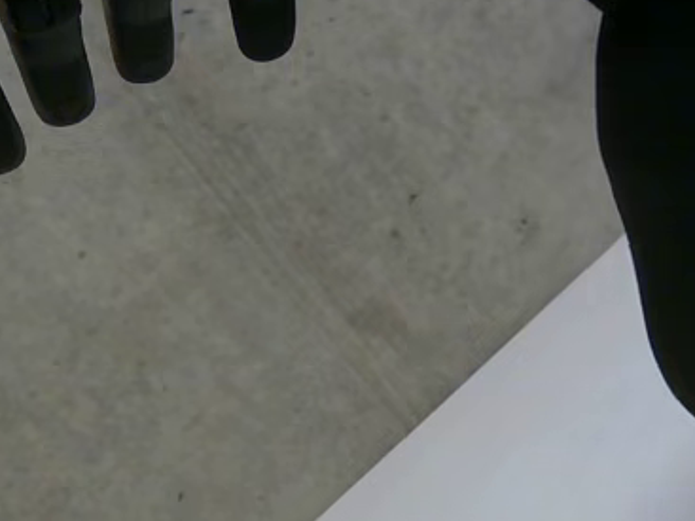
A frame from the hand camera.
At what distance from the camera does pixel <273, 266> appear, in cm? Round it. Don't use digits.
Answer:
sixty-eight centimetres
pixel <277, 421> further from lens than pixel <559, 23>
(yes/no)
Answer:
no
Which has more distance from the camera: pixel <546, 125> or pixel <478, 455>?
Answer:
pixel <546, 125>
